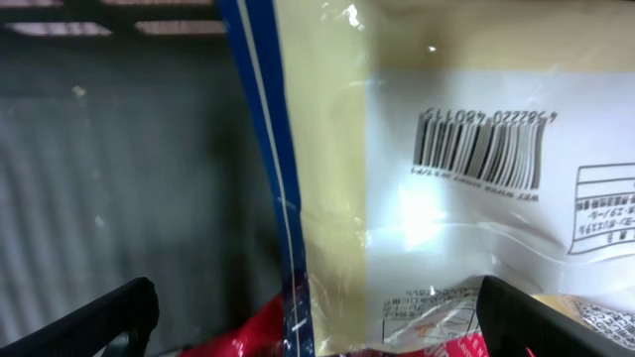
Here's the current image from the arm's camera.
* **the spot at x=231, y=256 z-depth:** 5.8 inches
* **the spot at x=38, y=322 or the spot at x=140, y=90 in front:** the spot at x=140, y=90
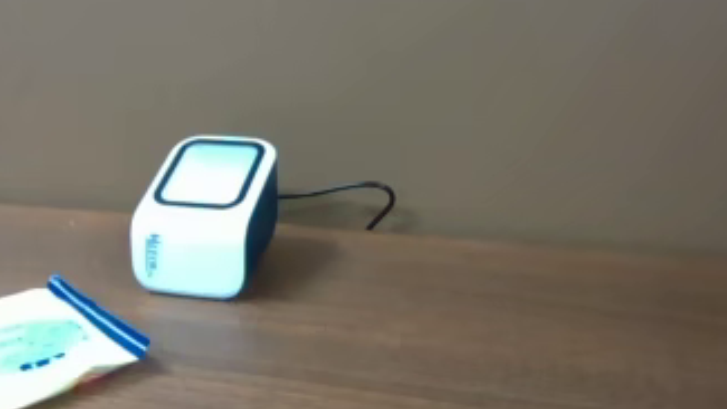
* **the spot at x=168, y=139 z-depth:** 25.8 inches
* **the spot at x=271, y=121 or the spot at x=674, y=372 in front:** the spot at x=674, y=372
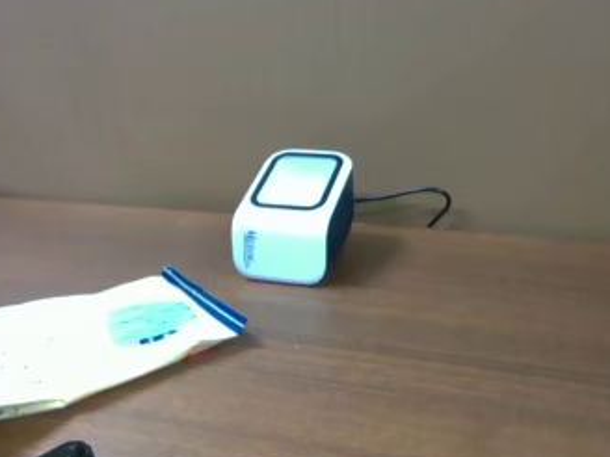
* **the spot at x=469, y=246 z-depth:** 22.6 inches
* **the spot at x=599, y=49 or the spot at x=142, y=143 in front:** the spot at x=599, y=49
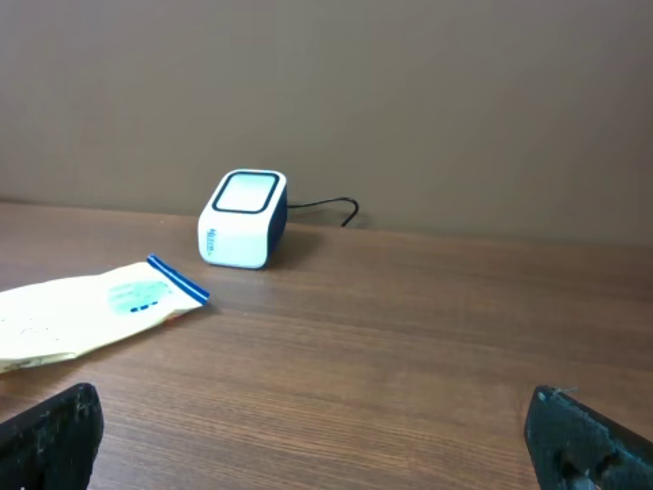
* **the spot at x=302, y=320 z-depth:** 17.1 inches
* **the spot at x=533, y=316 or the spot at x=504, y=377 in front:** the spot at x=504, y=377
